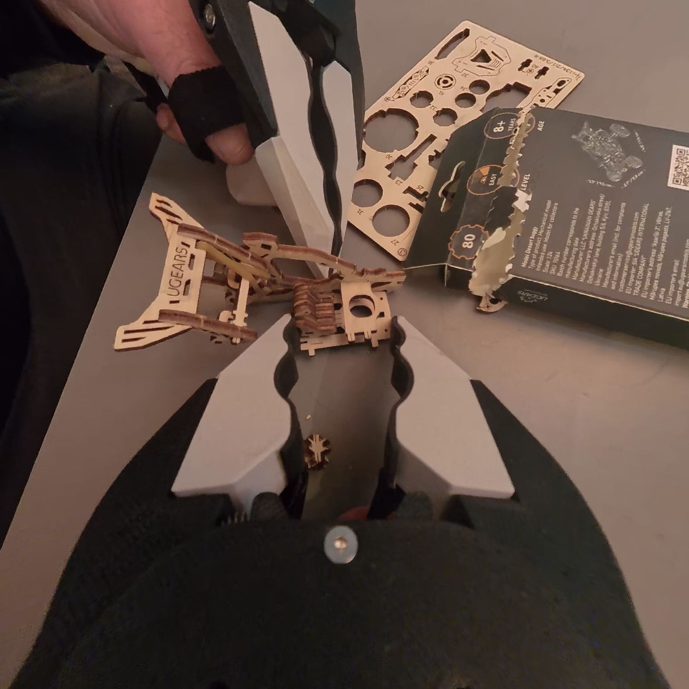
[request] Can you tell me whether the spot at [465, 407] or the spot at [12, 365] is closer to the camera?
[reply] the spot at [465, 407]
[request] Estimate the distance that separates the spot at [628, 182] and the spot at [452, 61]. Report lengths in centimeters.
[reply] 14.0 cm
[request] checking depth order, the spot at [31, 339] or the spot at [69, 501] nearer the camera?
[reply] the spot at [69, 501]
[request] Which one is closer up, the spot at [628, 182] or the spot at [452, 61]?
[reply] the spot at [628, 182]
